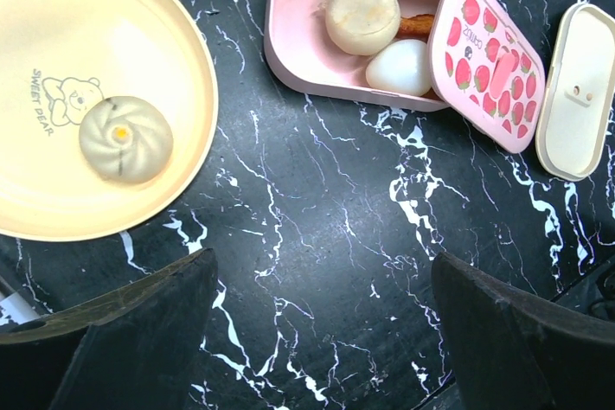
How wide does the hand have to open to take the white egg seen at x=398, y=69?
About 1.9 inches.
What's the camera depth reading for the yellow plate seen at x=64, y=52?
Roughly 10.2 inches from the viewpoint.
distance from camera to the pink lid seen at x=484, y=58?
Depth: 12.4 inches.
